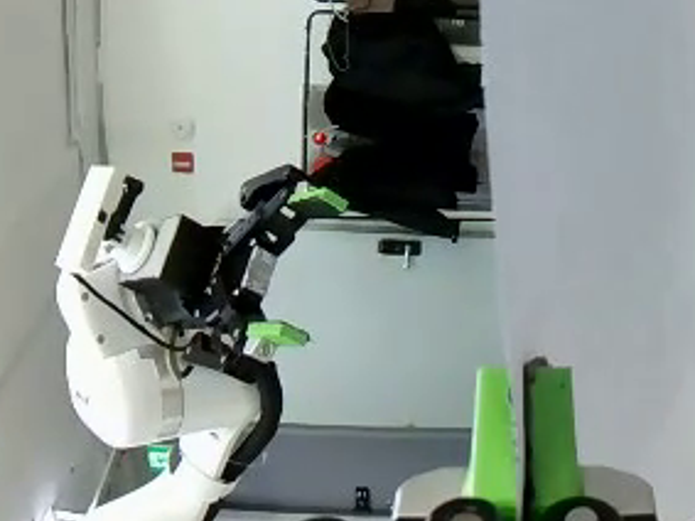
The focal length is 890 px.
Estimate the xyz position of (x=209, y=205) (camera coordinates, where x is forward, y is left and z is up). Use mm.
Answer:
(4505, 707, 270)

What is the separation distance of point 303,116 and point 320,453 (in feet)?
6.384

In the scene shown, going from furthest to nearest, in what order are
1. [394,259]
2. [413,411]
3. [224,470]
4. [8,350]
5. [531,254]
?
[413,411] > [394,259] > [8,350] > [224,470] > [531,254]

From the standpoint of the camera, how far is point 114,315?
64.1cm

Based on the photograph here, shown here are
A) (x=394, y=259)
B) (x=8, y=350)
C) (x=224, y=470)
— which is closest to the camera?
(x=224, y=470)

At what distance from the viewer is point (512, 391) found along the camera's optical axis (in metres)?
0.136

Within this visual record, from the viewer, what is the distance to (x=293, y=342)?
0.537m

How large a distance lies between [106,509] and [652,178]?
0.814 meters

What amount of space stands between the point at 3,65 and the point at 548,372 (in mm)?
3555

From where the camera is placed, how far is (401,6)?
3908mm

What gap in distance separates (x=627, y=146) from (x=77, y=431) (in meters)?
4.488

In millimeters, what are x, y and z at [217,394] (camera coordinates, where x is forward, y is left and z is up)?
(755, 113, -115)

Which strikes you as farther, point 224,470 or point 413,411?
point 413,411

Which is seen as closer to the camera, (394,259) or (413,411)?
(394,259)

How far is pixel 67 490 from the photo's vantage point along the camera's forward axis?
13.604ft

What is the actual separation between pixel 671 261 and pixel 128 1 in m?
4.265

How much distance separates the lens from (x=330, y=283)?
4645mm

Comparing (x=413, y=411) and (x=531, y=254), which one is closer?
(x=531, y=254)

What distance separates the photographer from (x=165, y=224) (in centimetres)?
62.3

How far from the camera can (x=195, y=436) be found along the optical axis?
2.726 feet

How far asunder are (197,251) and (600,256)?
49.8 centimetres

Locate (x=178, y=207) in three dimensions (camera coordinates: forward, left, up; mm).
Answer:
(4522, 877, 256)

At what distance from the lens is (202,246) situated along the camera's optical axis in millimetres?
624
